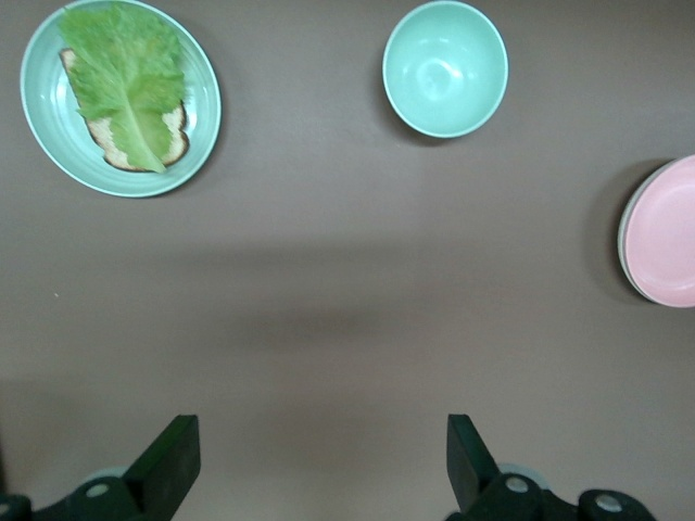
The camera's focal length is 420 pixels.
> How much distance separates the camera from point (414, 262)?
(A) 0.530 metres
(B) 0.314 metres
(A) 0.530 metres
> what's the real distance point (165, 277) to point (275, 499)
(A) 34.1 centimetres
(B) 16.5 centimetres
(A) 34.1 centimetres
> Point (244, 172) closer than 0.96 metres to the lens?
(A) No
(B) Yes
(B) Yes
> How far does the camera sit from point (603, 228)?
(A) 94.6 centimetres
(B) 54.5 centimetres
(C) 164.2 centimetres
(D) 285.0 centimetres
(B) 54.5 centimetres
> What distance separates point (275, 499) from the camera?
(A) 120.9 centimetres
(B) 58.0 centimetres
(B) 58.0 centimetres
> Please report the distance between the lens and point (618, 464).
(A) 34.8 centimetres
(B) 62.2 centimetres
(B) 62.2 centimetres
